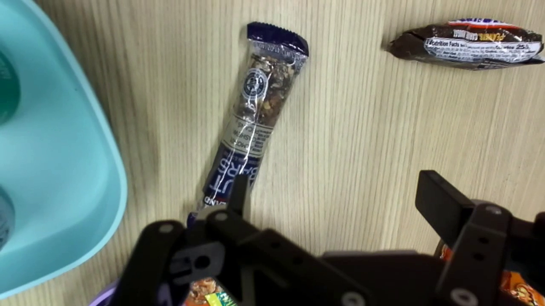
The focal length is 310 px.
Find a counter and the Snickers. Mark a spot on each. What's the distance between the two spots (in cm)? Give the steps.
Counter: pixel (348, 119), depth ~ 25.6 cm
Snickers: pixel (468, 45), depth ~ 23.6 cm
Gap across the image ~ 10.1 cm
Depth gap = 25.6 - 23.6 = 2.0 cm
Total distance = sqrt(gap across the image**2 + depth gap**2) = sqrt(10.1**2 + 2.0**2) = 10.3 cm
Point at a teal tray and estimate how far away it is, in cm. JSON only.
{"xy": [64, 169], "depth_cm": 20.8}
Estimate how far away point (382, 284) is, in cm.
8.6
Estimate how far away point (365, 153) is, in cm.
27.1
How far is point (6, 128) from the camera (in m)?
0.19
